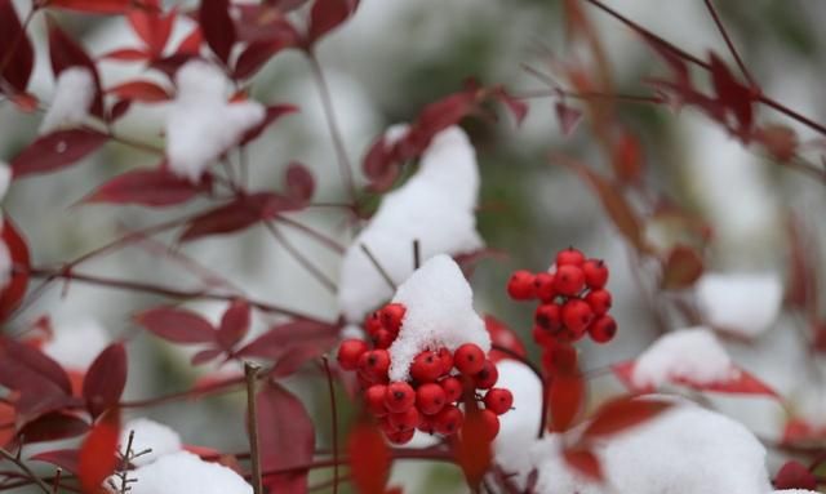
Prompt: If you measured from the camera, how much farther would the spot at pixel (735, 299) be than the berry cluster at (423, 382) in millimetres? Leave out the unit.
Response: 182

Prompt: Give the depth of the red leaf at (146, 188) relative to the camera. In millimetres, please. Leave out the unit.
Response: 536

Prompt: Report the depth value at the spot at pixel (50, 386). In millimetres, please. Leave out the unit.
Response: 477

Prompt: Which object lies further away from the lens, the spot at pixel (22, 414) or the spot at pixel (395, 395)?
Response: spot at pixel (22, 414)

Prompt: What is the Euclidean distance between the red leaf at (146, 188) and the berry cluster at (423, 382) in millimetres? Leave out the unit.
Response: 162

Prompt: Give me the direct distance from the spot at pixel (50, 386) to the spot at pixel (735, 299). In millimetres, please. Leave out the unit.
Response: 244

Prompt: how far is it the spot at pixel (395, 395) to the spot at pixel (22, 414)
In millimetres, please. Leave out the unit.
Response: 120

